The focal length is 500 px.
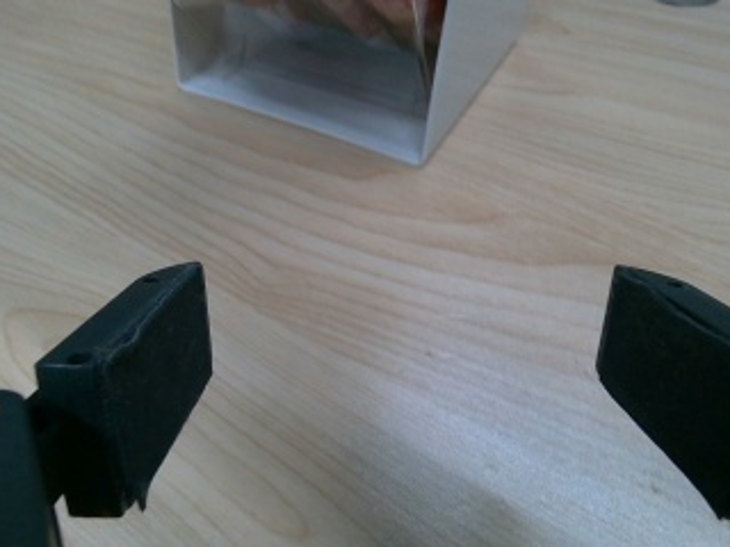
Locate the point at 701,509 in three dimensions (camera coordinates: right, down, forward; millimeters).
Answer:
(86, 60, 126)

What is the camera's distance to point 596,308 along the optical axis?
16.4 centimetres

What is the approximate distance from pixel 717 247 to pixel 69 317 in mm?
230

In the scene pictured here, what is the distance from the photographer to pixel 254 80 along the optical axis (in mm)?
251

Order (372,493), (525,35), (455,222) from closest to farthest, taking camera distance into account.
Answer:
(372,493) < (455,222) < (525,35)

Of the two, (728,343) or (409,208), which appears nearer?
(728,343)

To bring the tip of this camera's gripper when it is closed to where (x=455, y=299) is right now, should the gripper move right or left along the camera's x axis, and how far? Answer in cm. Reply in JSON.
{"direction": "right", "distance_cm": 2.2}

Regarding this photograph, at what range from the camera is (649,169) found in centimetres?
20.6

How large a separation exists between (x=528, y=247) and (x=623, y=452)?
0.075 meters

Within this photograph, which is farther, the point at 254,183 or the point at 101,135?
the point at 101,135

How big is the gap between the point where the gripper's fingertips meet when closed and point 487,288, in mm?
67

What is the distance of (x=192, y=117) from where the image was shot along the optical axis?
0.776ft

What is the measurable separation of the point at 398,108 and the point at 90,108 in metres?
0.152

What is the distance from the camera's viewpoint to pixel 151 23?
0.297 meters

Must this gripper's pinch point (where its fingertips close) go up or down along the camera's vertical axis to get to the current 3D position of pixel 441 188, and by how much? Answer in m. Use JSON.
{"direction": "up", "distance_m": 0.041}

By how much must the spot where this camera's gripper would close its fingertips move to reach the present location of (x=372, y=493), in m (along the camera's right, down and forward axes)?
(-0.007, 0.051, 0.018)

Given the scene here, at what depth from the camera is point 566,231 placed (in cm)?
18.6

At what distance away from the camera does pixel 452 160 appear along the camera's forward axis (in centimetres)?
21.2

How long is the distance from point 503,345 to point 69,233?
6.53 inches

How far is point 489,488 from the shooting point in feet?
0.427

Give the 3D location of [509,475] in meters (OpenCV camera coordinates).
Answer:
(0.039, 0.054, 0.132)

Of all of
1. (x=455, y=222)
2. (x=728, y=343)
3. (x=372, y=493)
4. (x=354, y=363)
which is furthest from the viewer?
(x=455, y=222)

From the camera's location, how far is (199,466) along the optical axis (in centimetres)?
13.5

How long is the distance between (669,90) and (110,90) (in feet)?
0.923

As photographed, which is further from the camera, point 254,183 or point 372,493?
point 254,183

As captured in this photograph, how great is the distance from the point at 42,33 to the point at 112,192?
0.165 meters

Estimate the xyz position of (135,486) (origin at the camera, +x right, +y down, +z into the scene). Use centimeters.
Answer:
(-3.2, 2.9, 6.8)
